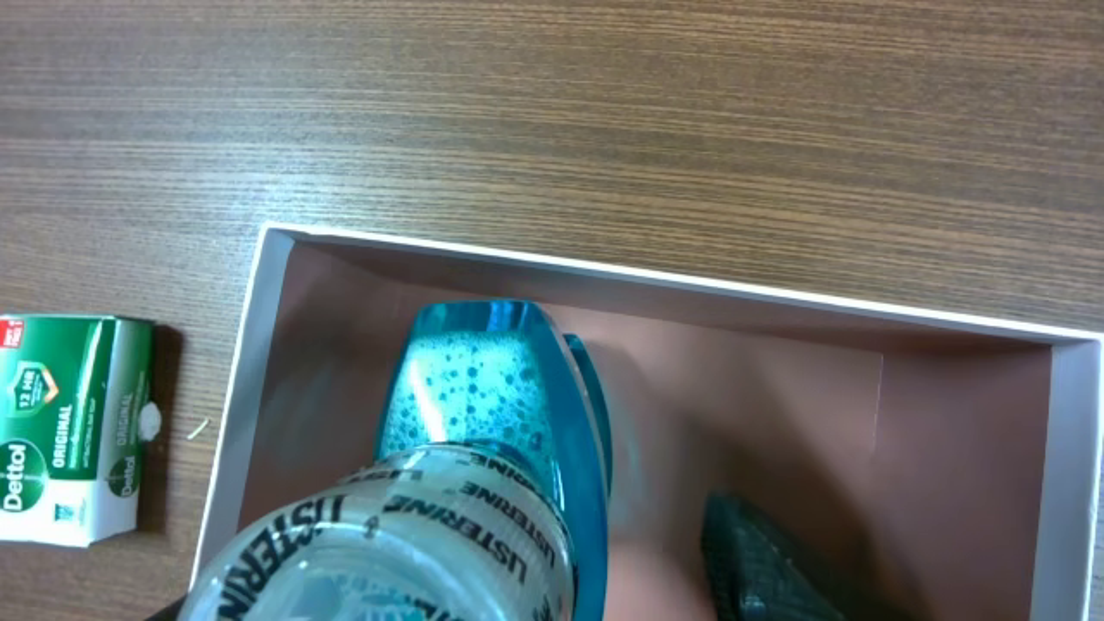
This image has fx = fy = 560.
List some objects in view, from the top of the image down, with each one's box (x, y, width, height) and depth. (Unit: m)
1. white cardboard box: [193, 224, 909, 397], 0.159 m
2. green soap box: [0, 314, 154, 233], 0.212 m

